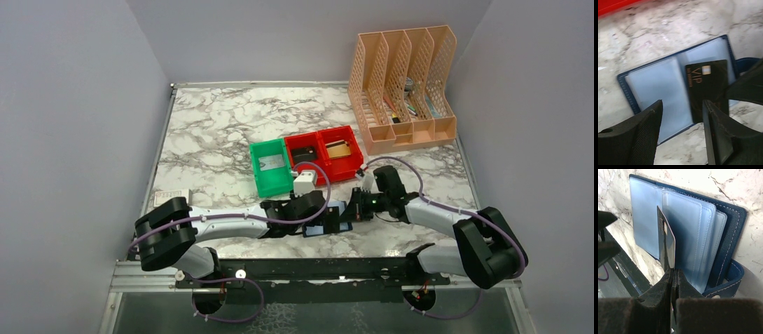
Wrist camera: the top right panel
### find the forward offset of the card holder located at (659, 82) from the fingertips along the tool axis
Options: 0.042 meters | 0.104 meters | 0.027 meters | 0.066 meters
0.042 meters

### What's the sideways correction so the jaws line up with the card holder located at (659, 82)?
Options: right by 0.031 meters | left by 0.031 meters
left by 0.031 meters

